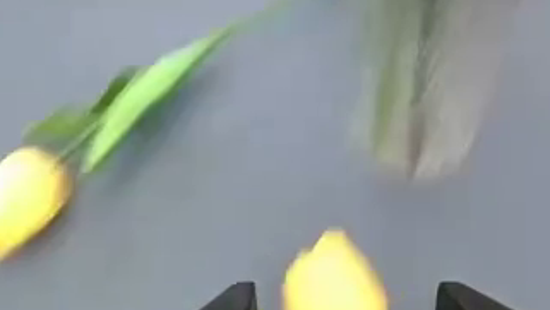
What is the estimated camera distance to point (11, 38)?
34.3cm

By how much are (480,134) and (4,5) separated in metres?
0.293

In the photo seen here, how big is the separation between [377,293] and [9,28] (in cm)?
27.1

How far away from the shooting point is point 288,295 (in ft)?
0.768

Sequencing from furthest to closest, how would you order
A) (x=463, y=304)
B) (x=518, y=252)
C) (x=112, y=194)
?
(x=112, y=194), (x=518, y=252), (x=463, y=304)

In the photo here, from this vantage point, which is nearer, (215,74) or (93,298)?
(93,298)

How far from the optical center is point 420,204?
0.864 ft

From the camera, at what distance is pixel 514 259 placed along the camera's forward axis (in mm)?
245

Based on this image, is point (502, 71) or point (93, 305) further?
point (502, 71)

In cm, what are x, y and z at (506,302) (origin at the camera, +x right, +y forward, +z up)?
(10.2, 23.4, -6.5)

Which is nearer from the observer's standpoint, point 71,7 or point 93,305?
point 93,305

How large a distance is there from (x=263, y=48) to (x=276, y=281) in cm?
14.0

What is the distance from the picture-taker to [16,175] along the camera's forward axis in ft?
0.842

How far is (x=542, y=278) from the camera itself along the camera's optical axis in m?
0.238

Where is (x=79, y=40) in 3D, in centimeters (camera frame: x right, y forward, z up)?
(-11.4, 33.8, 6.6)

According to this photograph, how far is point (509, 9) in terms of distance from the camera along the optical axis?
32.9 cm

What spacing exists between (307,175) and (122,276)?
10.1cm

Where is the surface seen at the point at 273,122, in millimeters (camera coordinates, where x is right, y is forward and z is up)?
(-1, 296, 16)

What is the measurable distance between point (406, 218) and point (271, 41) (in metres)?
0.132

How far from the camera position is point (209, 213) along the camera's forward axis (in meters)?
0.270

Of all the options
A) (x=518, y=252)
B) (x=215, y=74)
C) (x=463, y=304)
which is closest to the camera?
(x=463, y=304)

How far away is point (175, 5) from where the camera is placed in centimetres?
34.8

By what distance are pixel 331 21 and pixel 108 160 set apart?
149 mm
